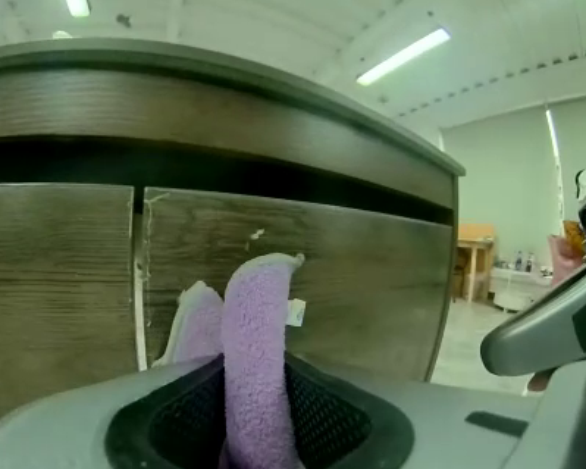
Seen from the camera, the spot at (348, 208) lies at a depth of 7.7 inches.
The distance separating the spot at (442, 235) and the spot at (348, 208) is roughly 7.0 inches.
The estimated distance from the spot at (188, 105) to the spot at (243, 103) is 1.4 inches.
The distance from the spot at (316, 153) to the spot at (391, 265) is 5.3 inches.
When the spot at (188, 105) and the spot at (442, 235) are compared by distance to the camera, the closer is the spot at (188, 105).
